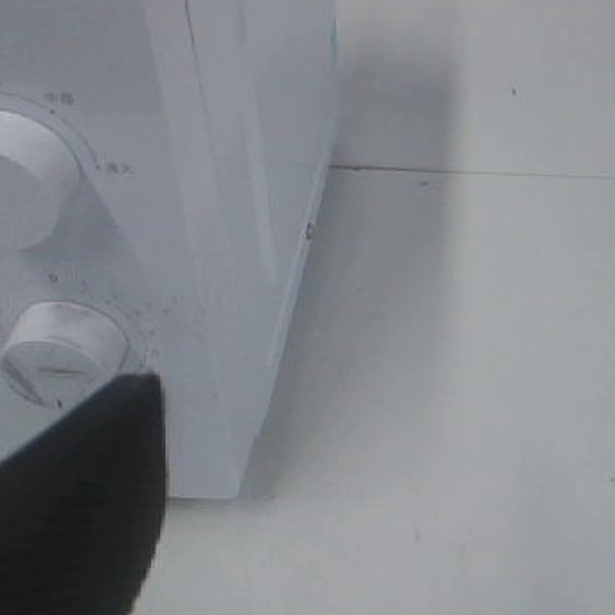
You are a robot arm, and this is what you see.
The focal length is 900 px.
- lateral correction for the round button at <2, 178>: Left: 0.111 metres
- jaw tips to the microwave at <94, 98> forward along the gripper's pointing direction: 0.141 metres
- forward distance from fingertips along the gripper's axis to the round button at <2, 178>: 0.131 metres
